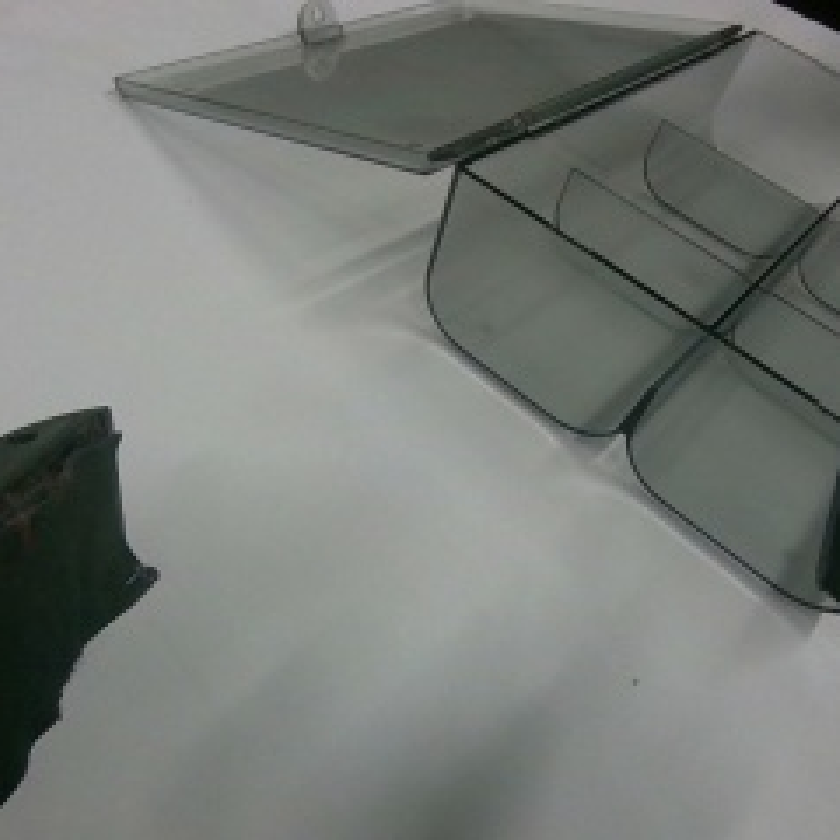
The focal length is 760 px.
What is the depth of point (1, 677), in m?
0.066
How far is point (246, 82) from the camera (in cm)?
25.7
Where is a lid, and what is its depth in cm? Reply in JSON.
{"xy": [414, 85], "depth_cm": 28.2}
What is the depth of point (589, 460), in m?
0.177
